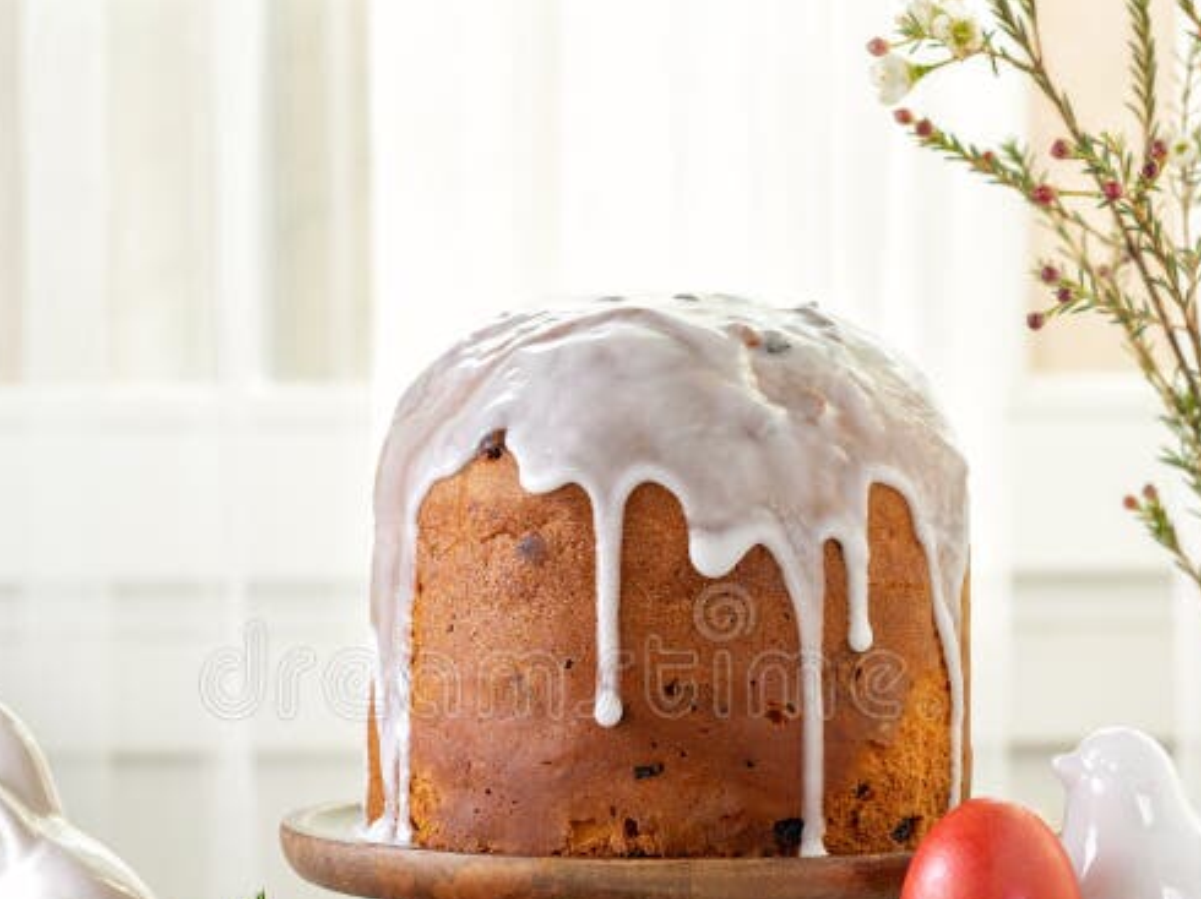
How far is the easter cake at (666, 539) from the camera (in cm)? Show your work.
Edges: (370, 577), (969, 573)
Real span ≈ 15.9 cm
Apparent span = √((969 - 370)² + (577 - 573)²) = 599 px
Focal length ≈ 4850 px
Distance = focal length · real span / apparent span = 4850 · 15.9 / 599 = 128.7 cm
